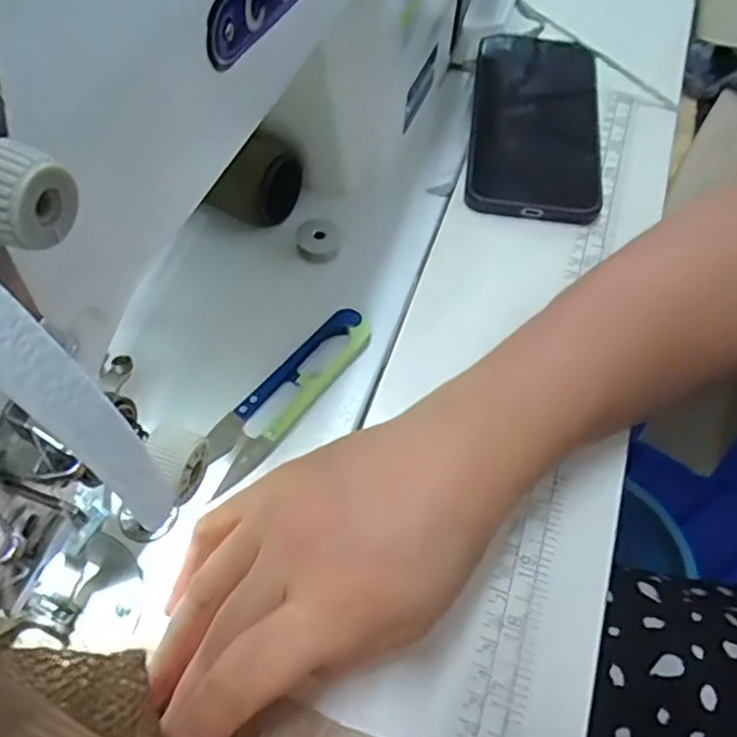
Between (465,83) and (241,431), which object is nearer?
(241,431)

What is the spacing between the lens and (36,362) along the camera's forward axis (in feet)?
0.30

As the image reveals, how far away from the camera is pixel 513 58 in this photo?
0.46 metres

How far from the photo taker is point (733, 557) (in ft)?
2.66

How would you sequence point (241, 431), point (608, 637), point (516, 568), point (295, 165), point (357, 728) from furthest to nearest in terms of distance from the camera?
1. point (608, 637)
2. point (295, 165)
3. point (241, 431)
4. point (516, 568)
5. point (357, 728)

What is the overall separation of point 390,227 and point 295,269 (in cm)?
6.2

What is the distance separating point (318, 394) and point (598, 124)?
0.27m

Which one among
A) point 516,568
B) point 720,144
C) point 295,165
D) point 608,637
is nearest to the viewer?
point 516,568

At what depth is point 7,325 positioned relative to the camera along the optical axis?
0.280 feet

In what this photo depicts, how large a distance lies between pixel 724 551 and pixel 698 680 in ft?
1.59

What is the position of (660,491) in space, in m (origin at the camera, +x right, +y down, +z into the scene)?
(0.344, 0.144, 0.776)

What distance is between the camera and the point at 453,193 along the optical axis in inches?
15.64

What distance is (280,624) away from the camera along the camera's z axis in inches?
8.09

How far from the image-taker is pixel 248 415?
31.0cm

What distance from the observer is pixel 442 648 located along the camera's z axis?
0.26 meters

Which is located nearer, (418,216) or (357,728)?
(357,728)

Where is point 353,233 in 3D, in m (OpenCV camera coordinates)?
(-0.008, -0.075, 0.368)

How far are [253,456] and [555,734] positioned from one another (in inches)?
6.43

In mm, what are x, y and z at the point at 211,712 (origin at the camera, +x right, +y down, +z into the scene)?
(-48, 105, 202)

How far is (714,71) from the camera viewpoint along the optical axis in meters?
0.48

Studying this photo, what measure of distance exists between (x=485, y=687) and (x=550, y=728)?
0.03 metres

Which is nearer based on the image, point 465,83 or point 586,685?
point 586,685

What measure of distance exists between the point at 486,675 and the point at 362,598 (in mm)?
81
